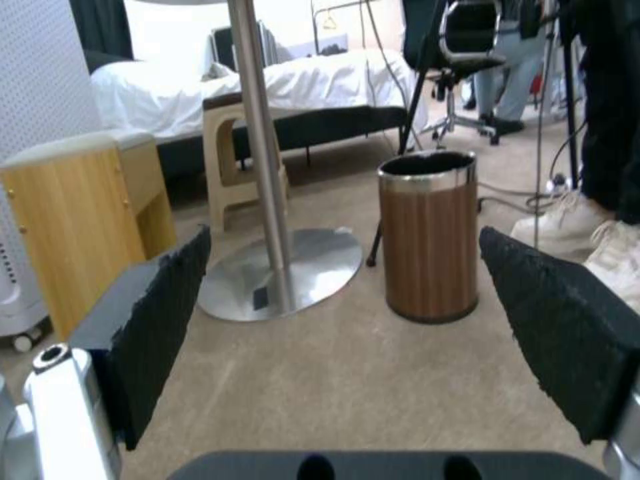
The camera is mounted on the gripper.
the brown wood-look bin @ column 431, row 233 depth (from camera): 70.6 cm
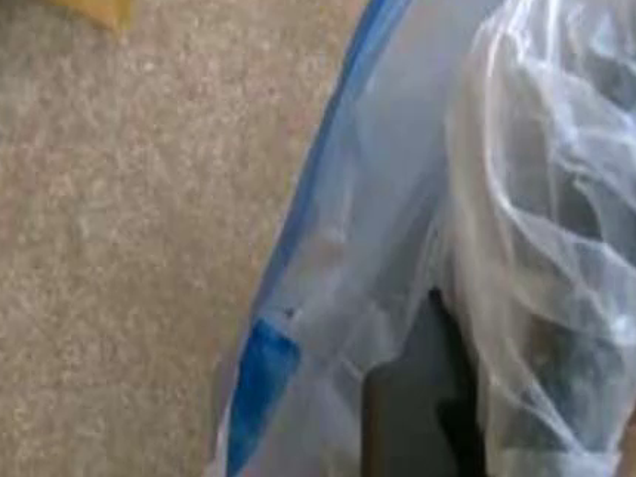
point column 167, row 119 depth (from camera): 45.2 cm
